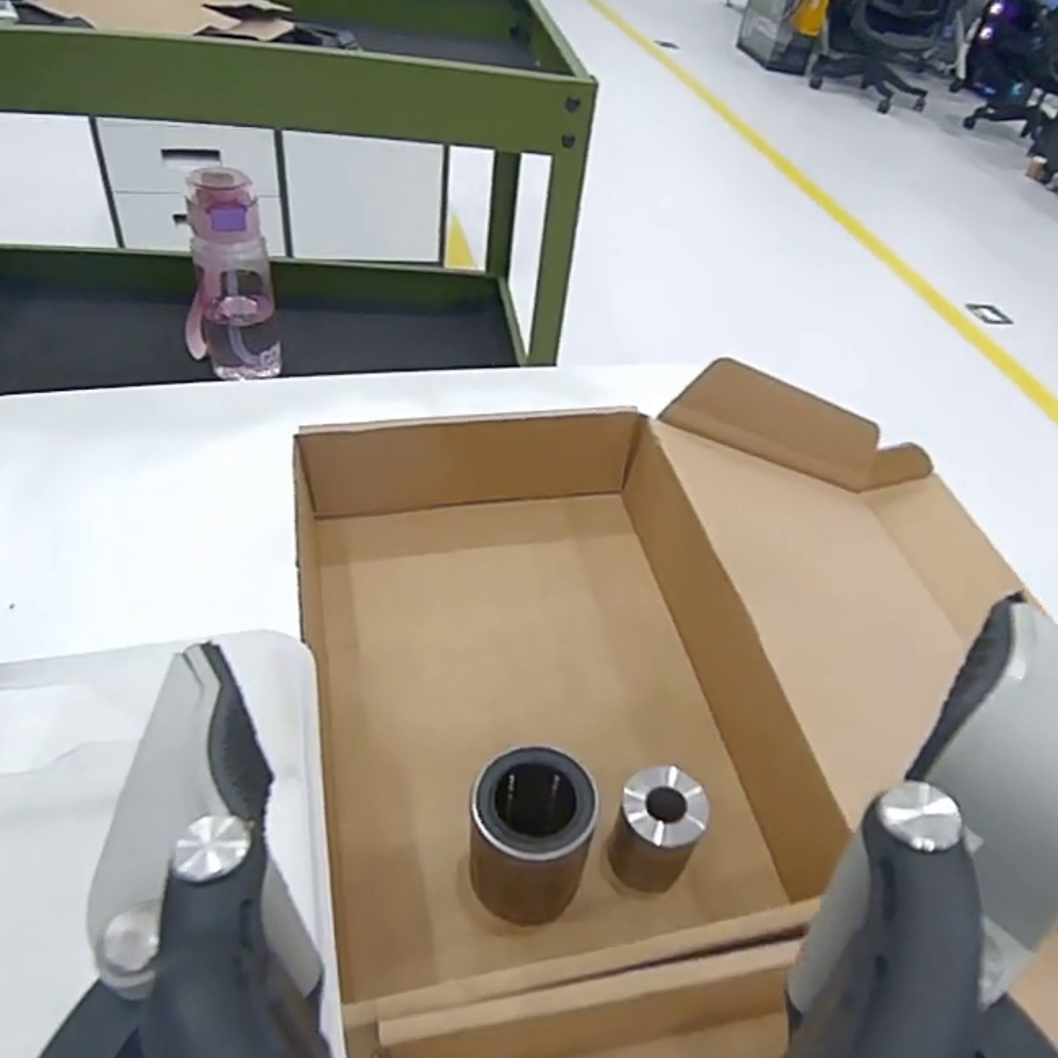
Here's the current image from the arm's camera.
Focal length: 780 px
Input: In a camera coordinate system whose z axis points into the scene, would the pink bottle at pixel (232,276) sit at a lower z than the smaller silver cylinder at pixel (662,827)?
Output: No.
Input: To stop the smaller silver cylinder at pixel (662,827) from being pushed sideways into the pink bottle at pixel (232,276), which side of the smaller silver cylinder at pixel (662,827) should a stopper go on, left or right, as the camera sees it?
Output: Left.
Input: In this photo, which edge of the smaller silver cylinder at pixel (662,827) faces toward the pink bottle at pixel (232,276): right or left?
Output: Left.
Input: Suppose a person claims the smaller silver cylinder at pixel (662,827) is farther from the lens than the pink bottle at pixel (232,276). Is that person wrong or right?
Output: Wrong.
